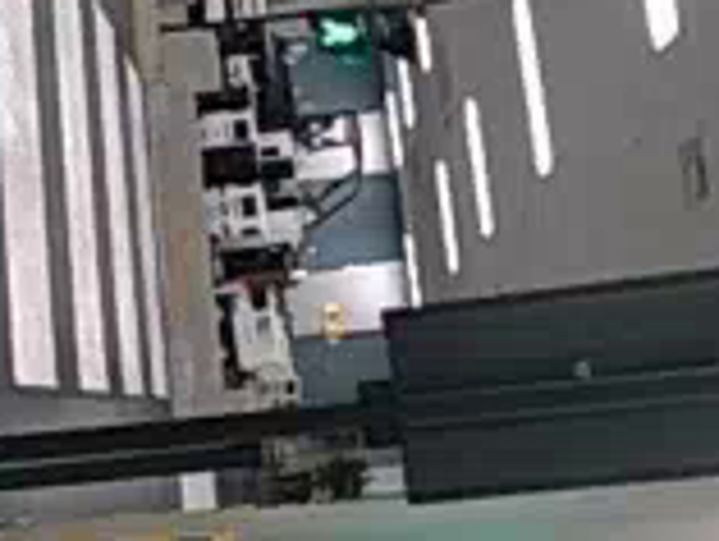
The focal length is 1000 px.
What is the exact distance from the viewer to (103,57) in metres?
5.413

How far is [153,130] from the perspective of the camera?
703.3 centimetres

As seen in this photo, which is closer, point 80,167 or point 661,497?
point 661,497

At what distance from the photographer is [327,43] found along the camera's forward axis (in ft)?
25.164

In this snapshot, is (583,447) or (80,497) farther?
(80,497)

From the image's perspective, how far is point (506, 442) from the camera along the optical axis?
1756 millimetres

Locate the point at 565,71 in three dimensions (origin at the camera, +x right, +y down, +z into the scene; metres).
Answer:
(1.141, -1.154, 6.087)

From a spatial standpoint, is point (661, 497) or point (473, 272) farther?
point (473, 272)

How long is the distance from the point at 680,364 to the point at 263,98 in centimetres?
611.0

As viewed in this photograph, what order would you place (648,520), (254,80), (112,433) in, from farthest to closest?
1. (254,80)
2. (648,520)
3. (112,433)

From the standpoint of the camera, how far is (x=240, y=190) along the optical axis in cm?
761.5

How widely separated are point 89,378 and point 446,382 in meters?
2.908

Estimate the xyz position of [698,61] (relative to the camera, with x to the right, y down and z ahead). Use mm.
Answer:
(1338, -854, 4406)

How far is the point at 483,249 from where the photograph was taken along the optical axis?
749.0cm

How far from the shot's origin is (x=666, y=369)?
67.82 inches

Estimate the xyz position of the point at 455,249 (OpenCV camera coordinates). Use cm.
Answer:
(64.9, -15.4, 751.8)

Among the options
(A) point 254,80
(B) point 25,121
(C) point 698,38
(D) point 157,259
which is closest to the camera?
(B) point 25,121

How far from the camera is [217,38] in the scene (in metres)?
7.171

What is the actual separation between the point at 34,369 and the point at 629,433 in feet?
7.691

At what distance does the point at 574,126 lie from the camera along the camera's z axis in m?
6.025

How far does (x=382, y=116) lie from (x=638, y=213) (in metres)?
2.858

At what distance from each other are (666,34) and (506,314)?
3176 millimetres

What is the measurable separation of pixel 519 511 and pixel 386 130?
548.0 centimetres
